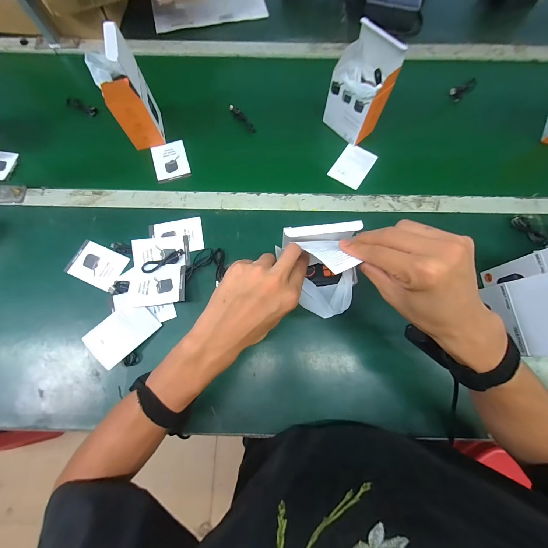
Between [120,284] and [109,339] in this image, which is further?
[120,284]

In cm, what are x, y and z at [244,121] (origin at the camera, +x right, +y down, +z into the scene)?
(-6.7, -34.8, 58.0)

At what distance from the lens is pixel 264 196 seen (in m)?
0.514

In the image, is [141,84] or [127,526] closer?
[127,526]

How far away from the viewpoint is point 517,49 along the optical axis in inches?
24.96

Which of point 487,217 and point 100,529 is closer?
point 100,529

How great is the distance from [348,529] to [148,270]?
0.437 meters

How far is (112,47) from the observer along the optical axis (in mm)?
406

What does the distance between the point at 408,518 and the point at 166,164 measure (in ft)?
2.102

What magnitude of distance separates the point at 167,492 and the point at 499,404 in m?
1.038

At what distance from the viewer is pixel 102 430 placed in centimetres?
27.2

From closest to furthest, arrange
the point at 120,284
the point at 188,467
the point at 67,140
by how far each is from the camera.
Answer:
the point at 120,284
the point at 67,140
the point at 188,467

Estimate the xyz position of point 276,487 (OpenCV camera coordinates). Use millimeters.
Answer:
(3, 205, 245)

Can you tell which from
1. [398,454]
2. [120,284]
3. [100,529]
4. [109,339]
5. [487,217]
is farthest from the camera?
[487,217]

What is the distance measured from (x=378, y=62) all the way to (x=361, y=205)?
0.825ft

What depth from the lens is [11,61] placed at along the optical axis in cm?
63.6

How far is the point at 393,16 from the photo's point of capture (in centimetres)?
64.3

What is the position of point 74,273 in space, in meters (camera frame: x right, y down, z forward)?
(-0.364, 0.000, 0.463)

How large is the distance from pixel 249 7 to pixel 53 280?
0.819 meters

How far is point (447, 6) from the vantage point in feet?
2.418

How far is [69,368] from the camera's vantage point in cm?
41.0

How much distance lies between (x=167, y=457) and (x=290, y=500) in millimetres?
897

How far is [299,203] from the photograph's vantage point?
51.2cm
